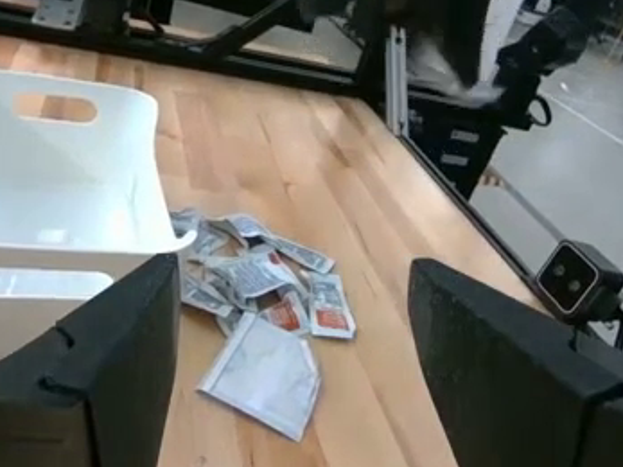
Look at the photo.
**Still short of the dish at column 29, row 212 after the jaws advance 600 mm straight ahead? Write 1 for yes and 0 for no.**
0

**Please report the left/right offset of the dish at column 29, row 212 from the gripper. No need to be exact.**
159 mm to the left

